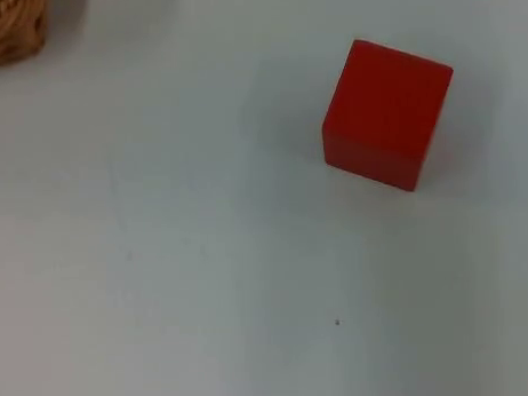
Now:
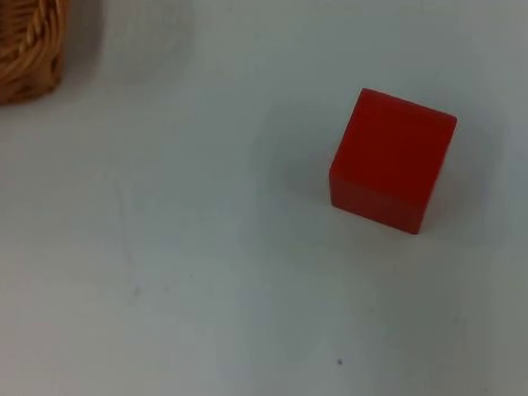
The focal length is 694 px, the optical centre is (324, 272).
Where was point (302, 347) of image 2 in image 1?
[300, 307]
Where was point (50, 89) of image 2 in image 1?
[35, 51]
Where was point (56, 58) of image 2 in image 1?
[40, 18]
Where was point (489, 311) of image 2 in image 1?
[488, 267]
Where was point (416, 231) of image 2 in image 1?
[412, 188]
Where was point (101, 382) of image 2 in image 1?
[99, 347]
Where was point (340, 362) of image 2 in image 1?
[338, 321]
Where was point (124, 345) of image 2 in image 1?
[120, 309]
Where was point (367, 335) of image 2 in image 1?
[365, 294]
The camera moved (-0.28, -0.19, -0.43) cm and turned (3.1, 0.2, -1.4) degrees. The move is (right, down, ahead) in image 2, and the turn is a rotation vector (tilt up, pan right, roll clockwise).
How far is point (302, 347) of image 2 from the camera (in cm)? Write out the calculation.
Same point in image 1: (300, 307)
Lens distortion: small
With the camera's turn undone = (300, 307) rotated by (-3.1, -0.2, 1.4) degrees = (296, 344)
Disparity in x = 296 - 302 = -6 px, too small to triangulate
Estimated depth ≈ 35.6 cm
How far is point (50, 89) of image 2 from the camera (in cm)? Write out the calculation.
Same point in image 1: (35, 51)
Lens distortion: small
With the camera's turn undone = (35, 51) rotated by (-3.1, -0.2, 1.4) degrees = (42, 85)
Disparity in x = 42 - 50 = -8 px, too small to triangulate
Estimated depth ≈ 39.3 cm
